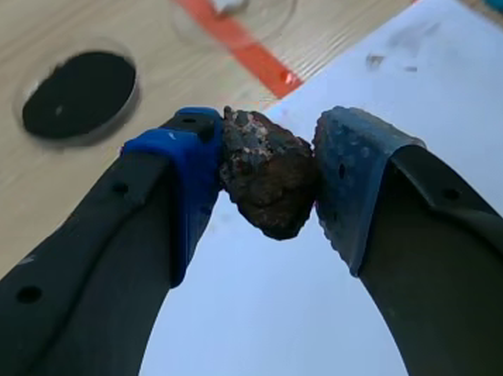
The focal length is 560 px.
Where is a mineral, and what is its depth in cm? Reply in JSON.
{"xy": [266, 190], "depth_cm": 13.4}
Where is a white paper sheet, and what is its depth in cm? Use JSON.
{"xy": [495, 152], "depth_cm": 30.3}
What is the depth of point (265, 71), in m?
0.366
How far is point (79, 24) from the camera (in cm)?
42.7
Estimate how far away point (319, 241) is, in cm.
29.6
